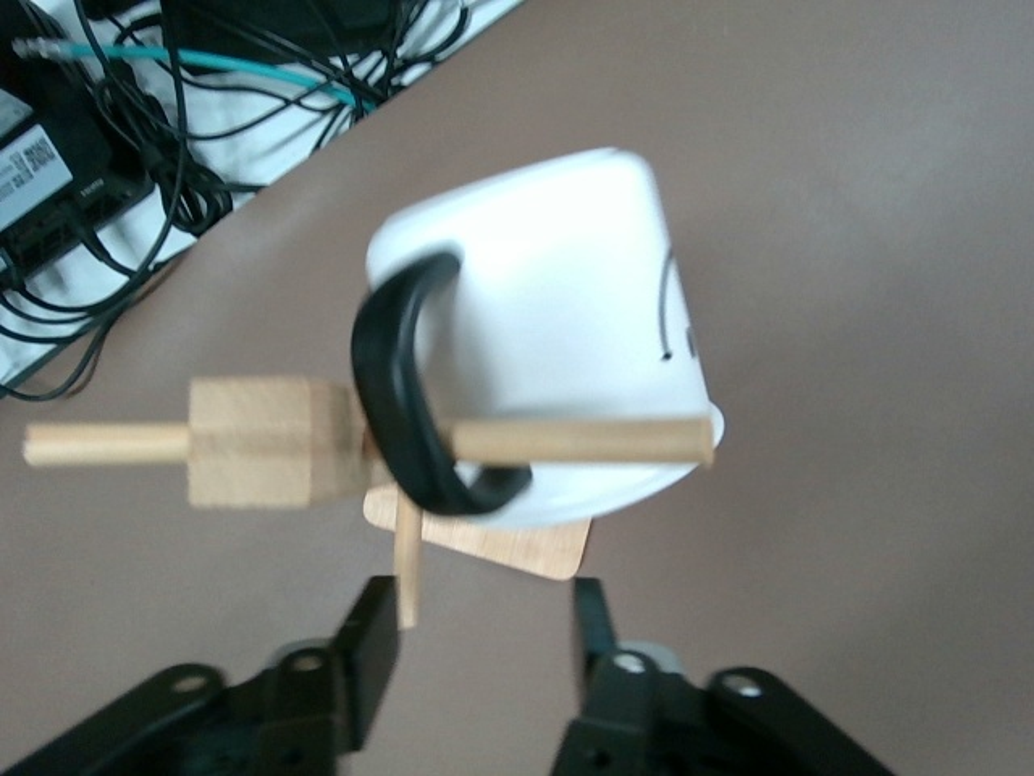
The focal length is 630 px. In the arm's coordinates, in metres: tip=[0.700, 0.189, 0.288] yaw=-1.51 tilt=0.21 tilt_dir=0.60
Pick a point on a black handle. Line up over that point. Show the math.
Black handle: pixel (399, 421)
Where the gripper would land: (554, 519)
Gap right in the image ≈ -0.010 m
Gap up in the image ≈ 0.053 m
Image right, in the arm's axes = (cos(yaw), sin(yaw)) = (cos(-1.51), sin(-1.51)) = (0.061, -0.998)
Image up, in the arm's axes = (-sin(yaw), cos(yaw)) = (0.998, 0.061)
Move = gap right × image right + gap up × image up = -0.010 × (0.061, -0.998) + 0.053 × (0.998, 0.061) = (0.052, 0.013) m
New position = tip + move = (0.700, 0.189) + (0.052, 0.013) = (0.752, 0.202) m
Distance to move = √(0.052² + 0.013²) = 0.054 m
Lined up before the move (within 0.02 m)? 0.054 ≥ 0.02, so no
